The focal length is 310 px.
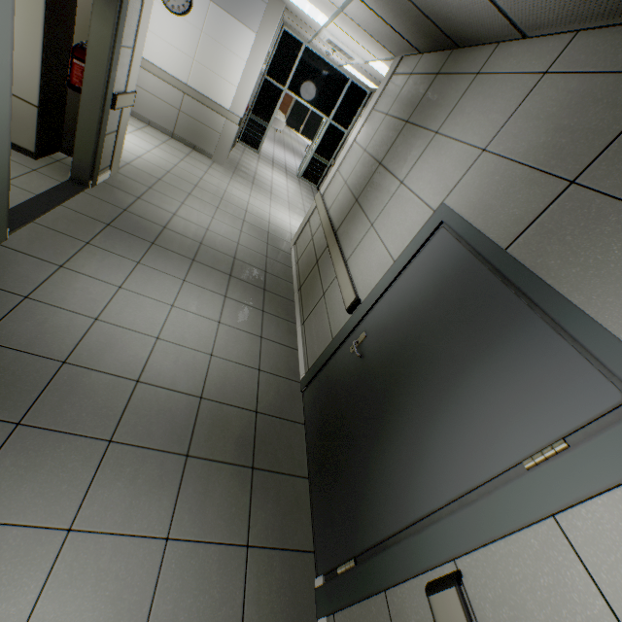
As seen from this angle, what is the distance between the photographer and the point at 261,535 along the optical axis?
2.08 meters

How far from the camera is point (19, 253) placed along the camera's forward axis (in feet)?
8.99

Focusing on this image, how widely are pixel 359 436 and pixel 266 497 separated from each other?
2.71 ft

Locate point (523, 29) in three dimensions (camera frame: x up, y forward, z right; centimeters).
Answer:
(188, 208, 142)

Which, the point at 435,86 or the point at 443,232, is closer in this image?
the point at 443,232

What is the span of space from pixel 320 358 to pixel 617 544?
93.1 inches

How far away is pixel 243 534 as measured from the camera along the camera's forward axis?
2.03 meters

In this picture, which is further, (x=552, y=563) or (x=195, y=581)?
(x=195, y=581)

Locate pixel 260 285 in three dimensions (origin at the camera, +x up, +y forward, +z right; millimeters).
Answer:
(366, 4414, -710)

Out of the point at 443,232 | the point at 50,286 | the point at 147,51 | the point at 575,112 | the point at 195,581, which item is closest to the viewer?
the point at 575,112

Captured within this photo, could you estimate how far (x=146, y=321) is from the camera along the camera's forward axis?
290 cm

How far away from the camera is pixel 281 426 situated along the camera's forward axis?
2.81 meters

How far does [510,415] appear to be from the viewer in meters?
1.35

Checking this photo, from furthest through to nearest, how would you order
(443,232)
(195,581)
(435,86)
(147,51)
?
1. (147,51)
2. (435,86)
3. (443,232)
4. (195,581)

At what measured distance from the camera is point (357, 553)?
1.82m

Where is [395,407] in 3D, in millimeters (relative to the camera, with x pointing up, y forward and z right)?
(-616, 1980, 535)

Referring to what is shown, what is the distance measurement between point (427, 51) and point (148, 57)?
18.9 ft

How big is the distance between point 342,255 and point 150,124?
246 inches

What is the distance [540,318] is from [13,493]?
2.76 m

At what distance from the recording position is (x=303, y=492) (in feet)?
8.07

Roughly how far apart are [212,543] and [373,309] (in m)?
1.97

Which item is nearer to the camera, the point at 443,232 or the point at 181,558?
the point at 181,558

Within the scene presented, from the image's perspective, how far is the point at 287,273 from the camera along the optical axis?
5098 mm
